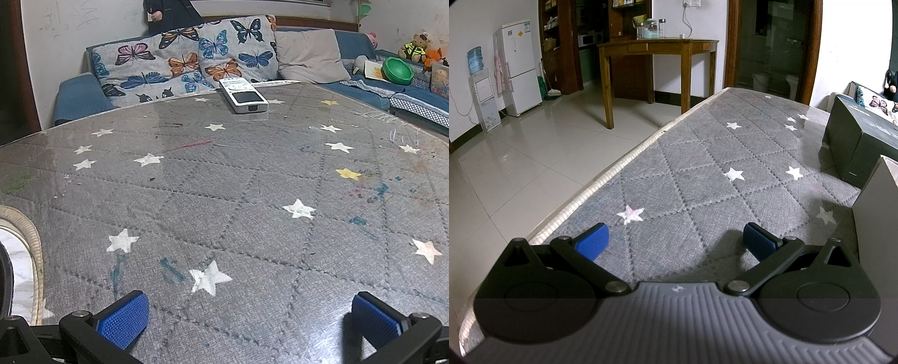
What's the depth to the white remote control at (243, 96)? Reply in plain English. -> Depth: 42.4 cm.
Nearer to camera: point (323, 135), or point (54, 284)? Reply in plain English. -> Point (54, 284) is closer to the camera.
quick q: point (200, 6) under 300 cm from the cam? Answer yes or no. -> Yes.
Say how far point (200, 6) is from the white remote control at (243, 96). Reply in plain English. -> Around 223.6 cm.
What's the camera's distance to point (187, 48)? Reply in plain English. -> Roughly 165.2 cm from the viewpoint.
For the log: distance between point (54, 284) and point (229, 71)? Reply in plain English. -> Looks like 176.6 cm.
